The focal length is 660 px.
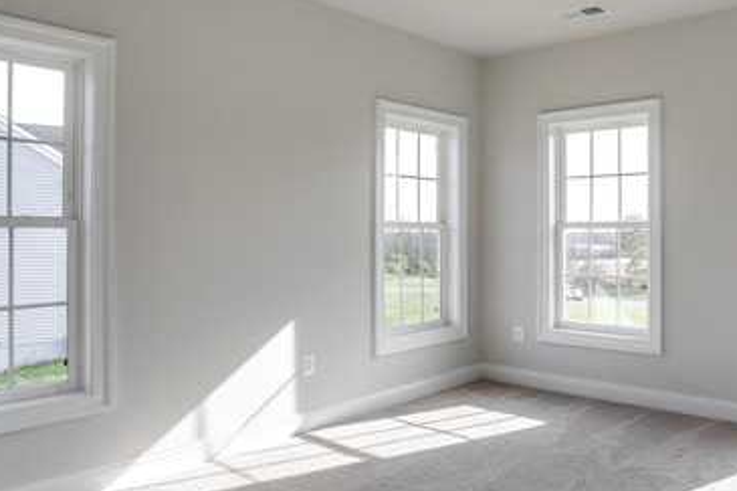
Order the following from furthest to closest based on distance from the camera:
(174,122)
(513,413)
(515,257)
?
(515,257) → (513,413) → (174,122)

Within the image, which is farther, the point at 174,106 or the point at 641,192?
the point at 641,192

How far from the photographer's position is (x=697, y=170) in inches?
165

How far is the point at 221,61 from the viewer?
3.87 meters

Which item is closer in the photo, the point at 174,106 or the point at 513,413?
the point at 174,106

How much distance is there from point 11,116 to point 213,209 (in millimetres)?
1008

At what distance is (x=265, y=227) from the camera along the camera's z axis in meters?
4.08

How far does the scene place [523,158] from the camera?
17.1 ft

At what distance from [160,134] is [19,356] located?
124 cm

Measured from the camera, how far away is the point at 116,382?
3449mm

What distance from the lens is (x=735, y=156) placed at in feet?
13.1

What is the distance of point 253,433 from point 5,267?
1.58 metres

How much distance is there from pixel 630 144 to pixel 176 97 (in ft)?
10.2

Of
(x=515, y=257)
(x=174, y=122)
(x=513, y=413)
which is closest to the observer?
(x=174, y=122)

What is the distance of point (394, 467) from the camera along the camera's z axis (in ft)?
11.7

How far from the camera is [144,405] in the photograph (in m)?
3.56

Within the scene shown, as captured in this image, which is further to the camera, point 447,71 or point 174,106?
point 447,71

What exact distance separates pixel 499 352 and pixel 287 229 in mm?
2253

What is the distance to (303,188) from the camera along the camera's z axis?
4275 millimetres

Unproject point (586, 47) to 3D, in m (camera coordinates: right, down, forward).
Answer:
(1.66, -1.51, 4.81)

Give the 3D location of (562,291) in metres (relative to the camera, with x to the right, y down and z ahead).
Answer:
(1.56, 0.37, 5.10)

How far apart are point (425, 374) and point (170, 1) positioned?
306cm

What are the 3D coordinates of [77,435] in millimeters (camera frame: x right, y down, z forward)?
(-1341, 895, 3354)
